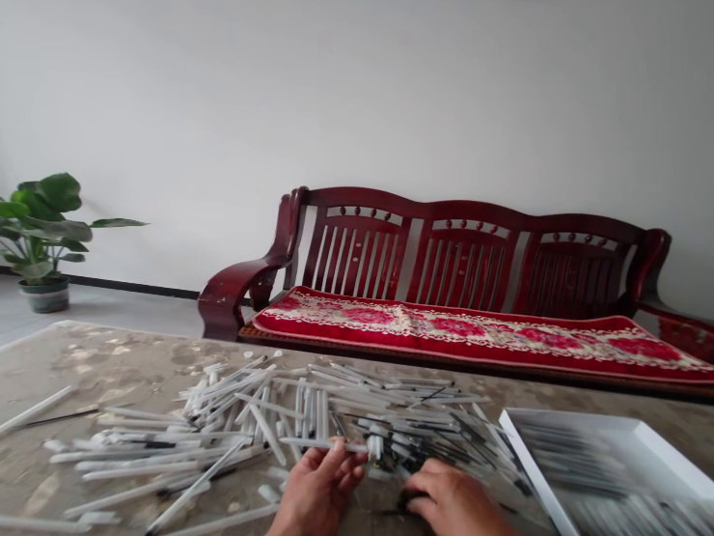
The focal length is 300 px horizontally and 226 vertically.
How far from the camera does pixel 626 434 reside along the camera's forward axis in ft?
1.609

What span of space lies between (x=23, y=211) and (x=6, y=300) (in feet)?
2.039

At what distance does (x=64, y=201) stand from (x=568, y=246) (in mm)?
2312

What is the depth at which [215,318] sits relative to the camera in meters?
0.948

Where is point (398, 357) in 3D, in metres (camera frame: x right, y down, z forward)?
(0.121, 0.342, 0.879)

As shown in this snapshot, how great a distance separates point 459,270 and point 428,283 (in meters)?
0.168

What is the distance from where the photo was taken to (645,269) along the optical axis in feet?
4.261

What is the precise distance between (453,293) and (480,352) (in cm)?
51.3

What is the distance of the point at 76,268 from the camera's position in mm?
1605

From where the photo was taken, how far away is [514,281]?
1.404 meters

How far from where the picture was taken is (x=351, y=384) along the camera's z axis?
0.573m

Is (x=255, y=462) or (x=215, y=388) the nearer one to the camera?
(x=255, y=462)

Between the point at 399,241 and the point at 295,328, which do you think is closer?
the point at 295,328

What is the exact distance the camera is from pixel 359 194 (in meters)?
1.360

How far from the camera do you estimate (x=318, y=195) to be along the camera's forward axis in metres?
1.398

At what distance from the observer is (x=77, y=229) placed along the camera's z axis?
126.7cm

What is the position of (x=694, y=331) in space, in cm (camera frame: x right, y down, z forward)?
(126.4, 31.7, 107.7)

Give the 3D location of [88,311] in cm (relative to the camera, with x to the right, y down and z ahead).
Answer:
(-140.2, 30.3, 166.6)

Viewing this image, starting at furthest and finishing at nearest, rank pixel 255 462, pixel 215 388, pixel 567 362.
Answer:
pixel 567 362 → pixel 215 388 → pixel 255 462

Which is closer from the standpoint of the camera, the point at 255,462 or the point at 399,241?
the point at 255,462

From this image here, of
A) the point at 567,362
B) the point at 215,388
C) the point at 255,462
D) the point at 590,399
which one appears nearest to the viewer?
the point at 255,462

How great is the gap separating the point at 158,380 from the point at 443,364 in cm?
67.3

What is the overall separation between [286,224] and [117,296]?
4.316 feet
